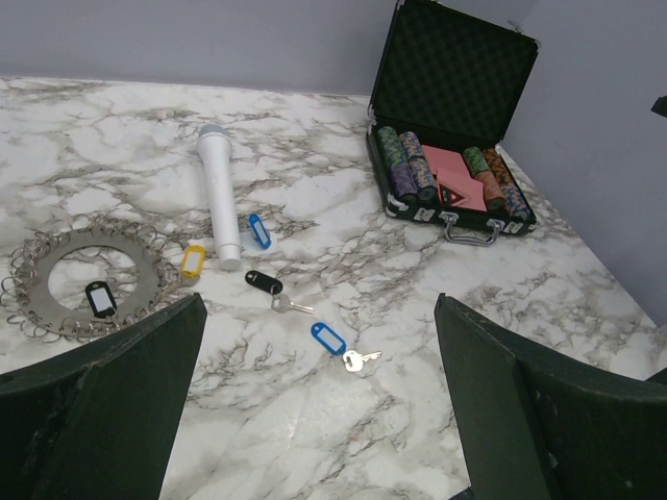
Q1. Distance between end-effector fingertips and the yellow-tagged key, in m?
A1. approx 0.378 metres

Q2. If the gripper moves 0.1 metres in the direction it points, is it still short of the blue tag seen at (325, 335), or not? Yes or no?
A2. yes

